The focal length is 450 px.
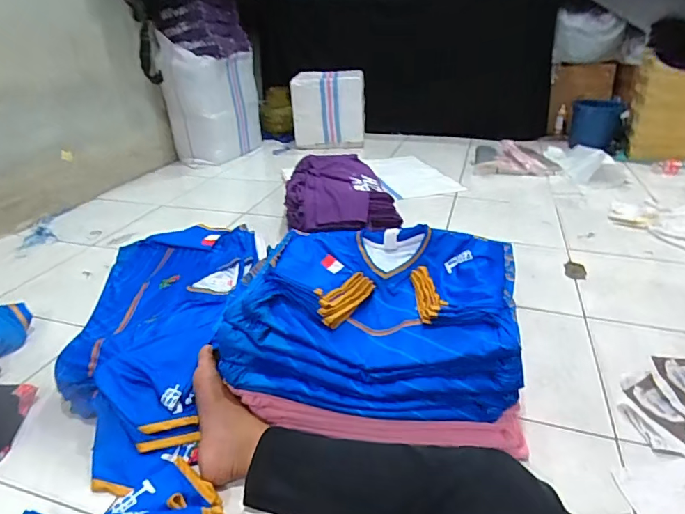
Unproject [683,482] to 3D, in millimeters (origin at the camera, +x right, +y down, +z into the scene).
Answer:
(563, 372, 741)

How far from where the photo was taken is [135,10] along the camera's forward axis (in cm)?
228.8

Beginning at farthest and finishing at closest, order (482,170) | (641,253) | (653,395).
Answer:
(482,170)
(641,253)
(653,395)

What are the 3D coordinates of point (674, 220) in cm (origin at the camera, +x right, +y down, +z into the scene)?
(126.0, -13.9, 170.2)

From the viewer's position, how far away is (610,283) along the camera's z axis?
1372 millimetres

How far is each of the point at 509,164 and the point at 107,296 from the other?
190.1cm

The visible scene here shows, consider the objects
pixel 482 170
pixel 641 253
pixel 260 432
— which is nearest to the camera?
pixel 260 432

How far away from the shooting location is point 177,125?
2623 millimetres

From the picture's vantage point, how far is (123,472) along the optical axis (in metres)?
0.773

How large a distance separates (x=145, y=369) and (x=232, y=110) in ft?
7.322

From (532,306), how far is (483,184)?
0.992 m

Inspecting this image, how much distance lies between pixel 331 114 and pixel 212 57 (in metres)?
0.758

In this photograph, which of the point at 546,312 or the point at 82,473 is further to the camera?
the point at 546,312

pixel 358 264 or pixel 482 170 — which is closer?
pixel 358 264

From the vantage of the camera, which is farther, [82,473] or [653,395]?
[653,395]

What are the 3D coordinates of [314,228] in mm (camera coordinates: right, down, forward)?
(-91, -93, 1447)

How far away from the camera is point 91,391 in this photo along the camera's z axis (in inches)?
33.85

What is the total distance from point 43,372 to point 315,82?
2.217 meters

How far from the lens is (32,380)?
3.299ft

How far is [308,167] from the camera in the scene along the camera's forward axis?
5.870 feet

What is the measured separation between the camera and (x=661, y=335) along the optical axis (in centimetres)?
115.6

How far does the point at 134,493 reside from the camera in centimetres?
73.8

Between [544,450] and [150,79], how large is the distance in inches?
100.94
